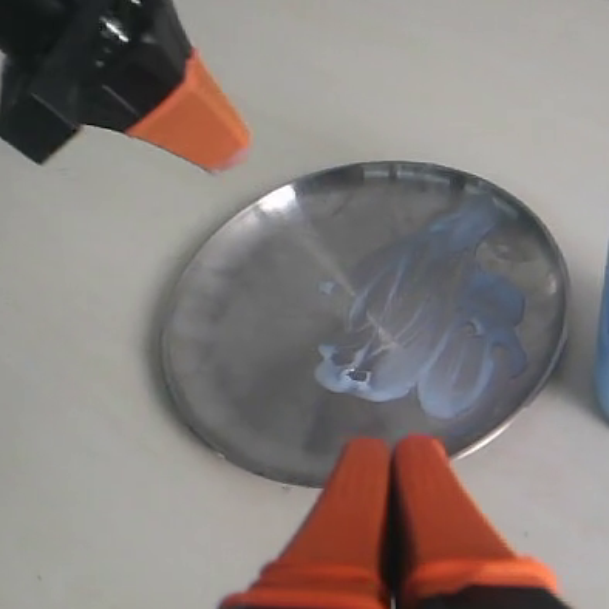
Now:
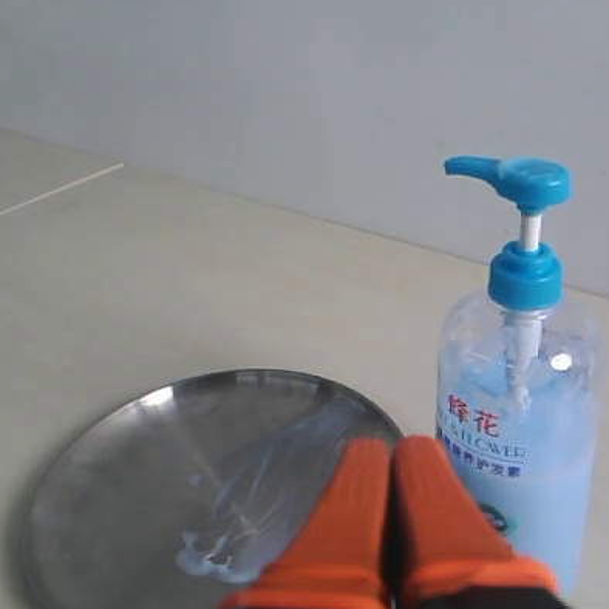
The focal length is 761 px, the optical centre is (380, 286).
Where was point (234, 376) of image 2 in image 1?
[360, 170]
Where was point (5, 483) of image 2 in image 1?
[140, 288]
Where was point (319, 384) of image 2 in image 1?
[454, 178]
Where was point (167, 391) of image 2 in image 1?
[291, 189]
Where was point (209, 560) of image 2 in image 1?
[348, 375]
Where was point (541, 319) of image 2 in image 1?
out of view
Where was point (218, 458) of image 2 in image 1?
[351, 264]
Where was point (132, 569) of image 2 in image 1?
[272, 383]
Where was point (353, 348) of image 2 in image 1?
[493, 130]
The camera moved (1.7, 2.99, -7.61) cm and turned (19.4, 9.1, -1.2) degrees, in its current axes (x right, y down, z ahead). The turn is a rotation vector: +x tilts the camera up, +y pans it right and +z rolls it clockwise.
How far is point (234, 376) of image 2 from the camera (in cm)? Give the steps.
Same point in image 1: (360, 170)
Lens distortion: small
With the camera's turn undone = (360, 170) rotated by (-19.4, -9.1, 1.2) degrees = (236, 429)
Disparity in y = 429 − 376 = 53 px
Pixels from centre = 429 − 286 = 143 px
Depth = (focal length × move down − pixels from centre × move ahead) / disparity = (761 × 2.99 − 143 × (-7.61)) / 53 = (2275.39 − (-1088.23)) / 53 = 3363.62 / 53 = 63.5 cm
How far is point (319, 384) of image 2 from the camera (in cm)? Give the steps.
Same point in image 1: (454, 178)
Lens distortion: small
With the camera's turn undone = (454, 178) rotated by (-19.4, -9.1, 1.2) degrees = (331, 439)
Disparity in y = 439 − 384 = 55 px
Pixels from centre = 439 − 286 = 153 px
Depth = (focal length × move down − pixels from centre × move ahead) / disparity = (761 × 2.99 − 153 × (-7.61)) / 55 = (2275.39 − (-1164.33)) / 55 = 3439.72 / 55 = 62.5 cm
